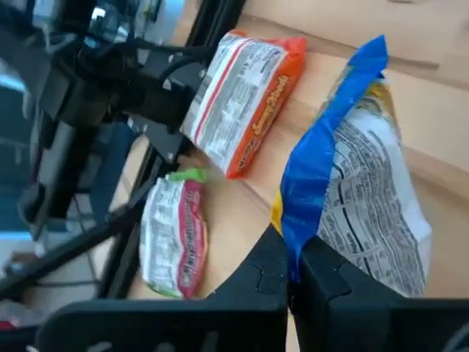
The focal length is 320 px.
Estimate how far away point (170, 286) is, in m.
0.342
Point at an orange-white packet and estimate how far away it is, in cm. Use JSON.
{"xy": [253, 73], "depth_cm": 28.8}
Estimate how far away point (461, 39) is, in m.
0.193
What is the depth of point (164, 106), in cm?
38.1
